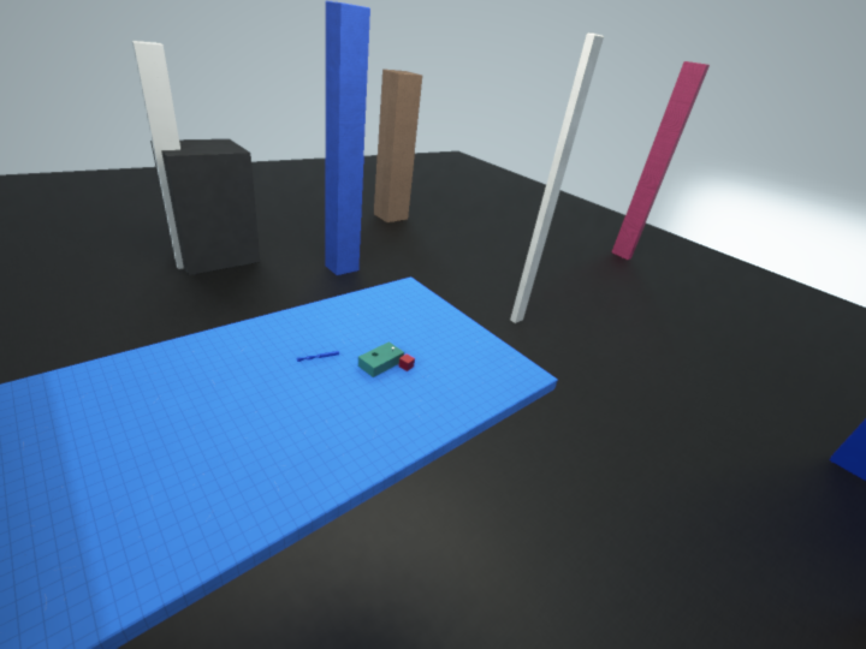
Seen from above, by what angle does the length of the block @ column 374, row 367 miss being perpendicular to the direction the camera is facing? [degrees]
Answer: 48
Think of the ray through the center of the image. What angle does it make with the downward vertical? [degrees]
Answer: 57
